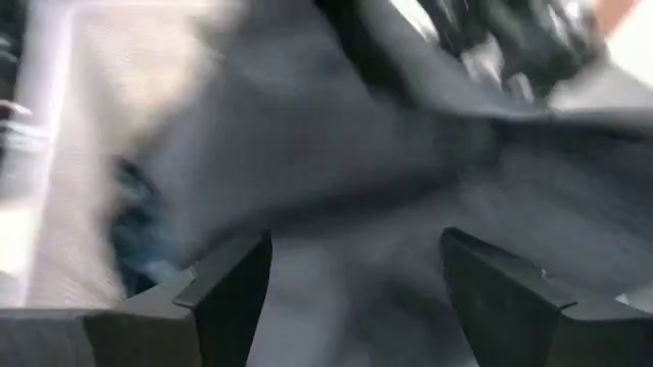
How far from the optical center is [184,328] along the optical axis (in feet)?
0.181

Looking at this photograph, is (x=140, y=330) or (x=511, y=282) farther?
(x=511, y=282)

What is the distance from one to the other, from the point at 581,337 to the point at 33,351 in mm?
75

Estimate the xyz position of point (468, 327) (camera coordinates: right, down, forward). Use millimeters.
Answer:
(37, 38, 88)

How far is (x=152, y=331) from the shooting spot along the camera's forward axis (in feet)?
0.154

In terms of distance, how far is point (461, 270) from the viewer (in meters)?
0.090

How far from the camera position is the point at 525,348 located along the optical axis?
0.066 metres

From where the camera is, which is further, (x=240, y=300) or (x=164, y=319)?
(x=240, y=300)

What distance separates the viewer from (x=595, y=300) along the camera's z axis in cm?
6.1

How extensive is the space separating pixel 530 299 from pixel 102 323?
0.071m

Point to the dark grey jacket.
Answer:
(389, 174)

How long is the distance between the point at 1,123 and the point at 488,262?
33.4 centimetres

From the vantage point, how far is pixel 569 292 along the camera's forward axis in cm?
6.5

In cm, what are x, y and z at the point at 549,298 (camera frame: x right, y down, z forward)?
(4.1, 2.1, 6.1)

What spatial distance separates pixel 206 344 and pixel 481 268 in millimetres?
64

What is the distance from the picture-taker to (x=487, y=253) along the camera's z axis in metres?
0.082

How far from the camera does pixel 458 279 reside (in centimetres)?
9.2
